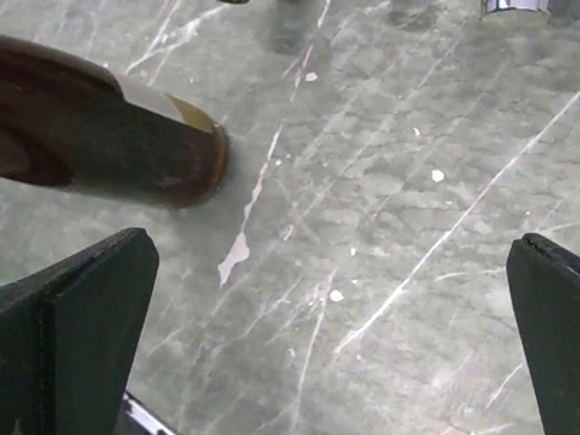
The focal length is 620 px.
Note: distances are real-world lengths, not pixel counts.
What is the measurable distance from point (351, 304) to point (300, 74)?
15.4 cm

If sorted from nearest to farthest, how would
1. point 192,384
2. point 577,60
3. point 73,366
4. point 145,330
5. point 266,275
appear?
point 73,366
point 577,60
point 266,275
point 192,384
point 145,330

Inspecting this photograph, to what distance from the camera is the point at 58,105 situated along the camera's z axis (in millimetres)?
320

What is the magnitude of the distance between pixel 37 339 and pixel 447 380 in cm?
27.0

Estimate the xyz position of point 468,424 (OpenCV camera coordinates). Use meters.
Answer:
(0.094, 0.109, 0.324)

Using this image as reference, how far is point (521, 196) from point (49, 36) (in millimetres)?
446

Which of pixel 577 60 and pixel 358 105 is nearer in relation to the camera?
pixel 577 60

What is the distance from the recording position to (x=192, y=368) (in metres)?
0.43

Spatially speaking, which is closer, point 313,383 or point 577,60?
point 577,60

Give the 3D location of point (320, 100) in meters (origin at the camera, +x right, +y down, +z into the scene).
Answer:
(0.020, -0.076, 0.395)

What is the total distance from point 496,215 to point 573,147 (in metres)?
0.05

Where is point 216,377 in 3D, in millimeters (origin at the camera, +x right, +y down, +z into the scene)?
(-47, 105, 422)

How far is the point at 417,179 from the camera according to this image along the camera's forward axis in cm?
35.3

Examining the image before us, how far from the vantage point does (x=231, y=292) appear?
0.42m

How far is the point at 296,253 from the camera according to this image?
15.55 inches

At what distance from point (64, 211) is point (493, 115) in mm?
359

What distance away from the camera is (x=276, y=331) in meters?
0.40

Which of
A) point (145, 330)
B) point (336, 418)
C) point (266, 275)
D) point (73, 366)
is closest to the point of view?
point (73, 366)

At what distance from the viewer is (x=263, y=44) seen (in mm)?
426

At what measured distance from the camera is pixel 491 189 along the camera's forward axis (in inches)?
12.90

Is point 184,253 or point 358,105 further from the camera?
point 184,253

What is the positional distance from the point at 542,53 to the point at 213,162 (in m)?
0.22

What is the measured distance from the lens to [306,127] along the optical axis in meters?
0.40
